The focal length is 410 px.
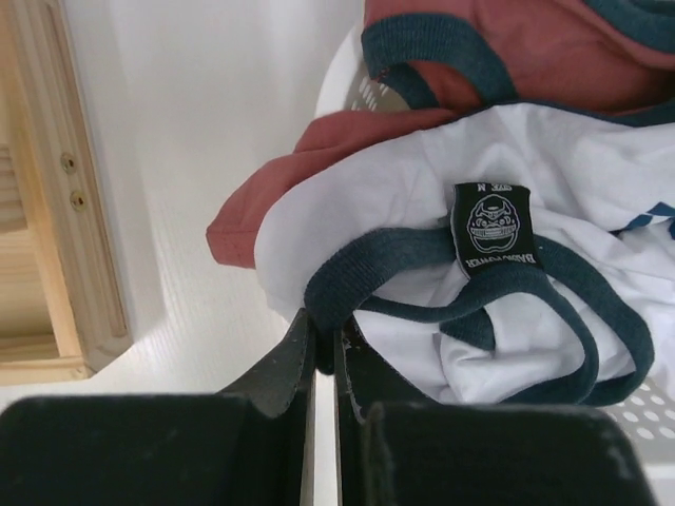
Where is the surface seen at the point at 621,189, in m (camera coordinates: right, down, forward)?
(0.124, -0.029, 0.178)

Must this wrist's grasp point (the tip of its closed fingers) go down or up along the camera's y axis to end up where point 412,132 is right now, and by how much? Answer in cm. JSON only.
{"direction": "up", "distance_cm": 7.6}

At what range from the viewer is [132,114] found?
0.265m

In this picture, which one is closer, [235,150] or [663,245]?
[663,245]

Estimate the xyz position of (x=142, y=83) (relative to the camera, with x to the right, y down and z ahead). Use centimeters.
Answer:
(-12.4, -11.0, 26.1)

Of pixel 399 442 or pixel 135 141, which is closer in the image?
pixel 399 442

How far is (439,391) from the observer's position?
0.606 feet

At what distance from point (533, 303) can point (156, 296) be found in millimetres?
240

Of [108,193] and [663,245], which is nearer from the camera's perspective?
[663,245]

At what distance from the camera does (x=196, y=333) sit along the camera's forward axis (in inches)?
11.58

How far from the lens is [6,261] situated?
0.930ft

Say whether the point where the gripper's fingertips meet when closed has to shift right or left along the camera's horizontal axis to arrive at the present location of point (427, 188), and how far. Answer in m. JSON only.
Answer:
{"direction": "right", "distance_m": 0.041}

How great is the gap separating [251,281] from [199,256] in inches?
1.55

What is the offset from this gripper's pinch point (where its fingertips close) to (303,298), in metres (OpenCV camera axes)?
(-0.009, -0.005, 0.001)

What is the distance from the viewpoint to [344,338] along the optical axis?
0.108 metres

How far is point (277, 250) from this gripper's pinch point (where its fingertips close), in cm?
2.9

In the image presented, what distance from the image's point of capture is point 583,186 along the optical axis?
0.597 ft

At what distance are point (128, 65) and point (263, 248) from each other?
18.9 centimetres

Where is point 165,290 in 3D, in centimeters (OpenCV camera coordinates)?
(-12.1, 2.4, 28.9)

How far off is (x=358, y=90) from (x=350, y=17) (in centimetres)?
10.3

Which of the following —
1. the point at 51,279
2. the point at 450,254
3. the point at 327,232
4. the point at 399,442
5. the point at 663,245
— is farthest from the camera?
the point at 51,279

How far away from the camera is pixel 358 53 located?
0.170m

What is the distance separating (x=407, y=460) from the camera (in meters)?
0.031

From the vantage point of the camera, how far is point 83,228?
0.253 m

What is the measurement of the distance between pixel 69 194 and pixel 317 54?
17.2 centimetres

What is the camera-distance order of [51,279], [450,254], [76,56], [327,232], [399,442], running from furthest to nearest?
1. [76,56]
2. [51,279]
3. [450,254]
4. [327,232]
5. [399,442]

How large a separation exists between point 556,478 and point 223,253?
0.183 meters
